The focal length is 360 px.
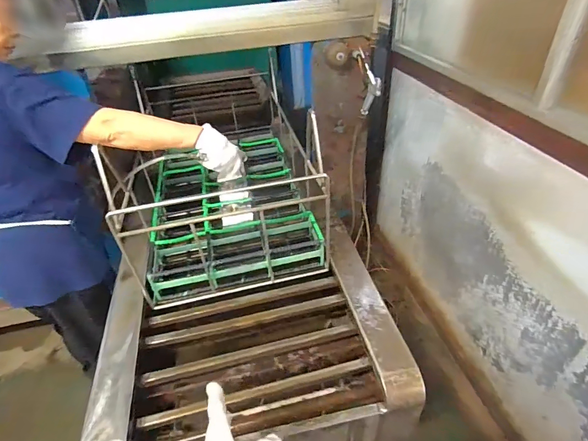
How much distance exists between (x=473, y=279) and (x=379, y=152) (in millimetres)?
828

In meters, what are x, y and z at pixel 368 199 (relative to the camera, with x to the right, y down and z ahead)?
(0.427, -0.117, 2.021)

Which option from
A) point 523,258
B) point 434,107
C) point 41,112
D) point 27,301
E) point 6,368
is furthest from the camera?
point 6,368

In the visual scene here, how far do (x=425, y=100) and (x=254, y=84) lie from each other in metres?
0.740

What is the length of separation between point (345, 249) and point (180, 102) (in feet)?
3.629

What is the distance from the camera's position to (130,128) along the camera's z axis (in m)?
0.836

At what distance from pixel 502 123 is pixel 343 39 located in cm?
59.0

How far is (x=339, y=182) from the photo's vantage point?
1.516 meters

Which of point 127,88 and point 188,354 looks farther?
point 127,88

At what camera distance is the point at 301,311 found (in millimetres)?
1012

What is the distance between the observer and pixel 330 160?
1454 mm

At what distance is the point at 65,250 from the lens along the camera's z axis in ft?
3.080

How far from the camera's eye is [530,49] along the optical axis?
1.106m

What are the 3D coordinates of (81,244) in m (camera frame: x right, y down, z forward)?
(-0.575, 0.065, 0.960)

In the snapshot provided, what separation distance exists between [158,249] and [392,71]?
1222mm

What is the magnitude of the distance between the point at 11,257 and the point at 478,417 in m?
1.682

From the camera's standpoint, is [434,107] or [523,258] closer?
[523,258]

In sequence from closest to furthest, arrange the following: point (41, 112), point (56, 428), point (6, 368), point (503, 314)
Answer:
point (41, 112) < point (503, 314) < point (56, 428) < point (6, 368)

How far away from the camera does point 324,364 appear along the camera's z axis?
2.833 feet

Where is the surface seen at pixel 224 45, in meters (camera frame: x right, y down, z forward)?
(-0.247, -0.616, 1.252)

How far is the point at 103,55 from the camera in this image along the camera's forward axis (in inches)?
43.40

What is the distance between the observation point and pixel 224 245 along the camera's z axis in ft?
3.584

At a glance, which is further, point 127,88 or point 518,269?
point 127,88
